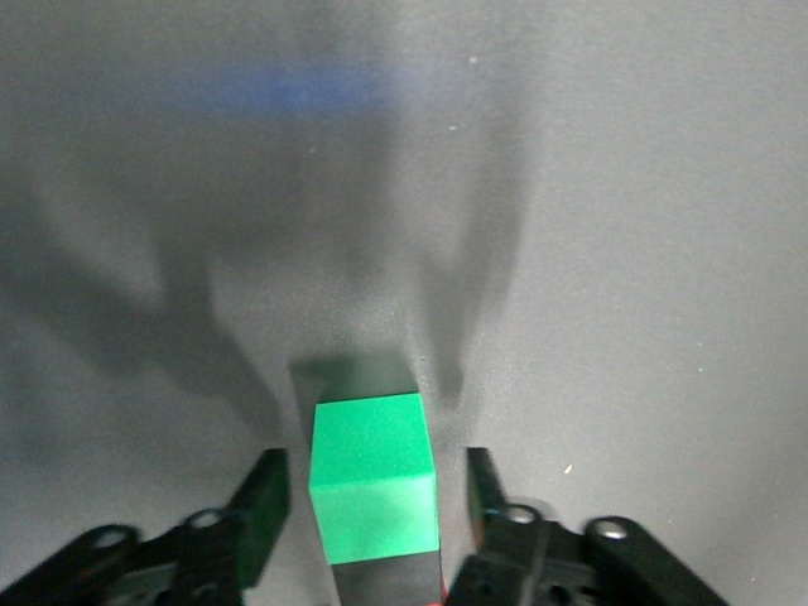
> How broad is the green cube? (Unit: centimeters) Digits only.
3.4
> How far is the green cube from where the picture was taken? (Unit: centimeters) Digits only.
13.4
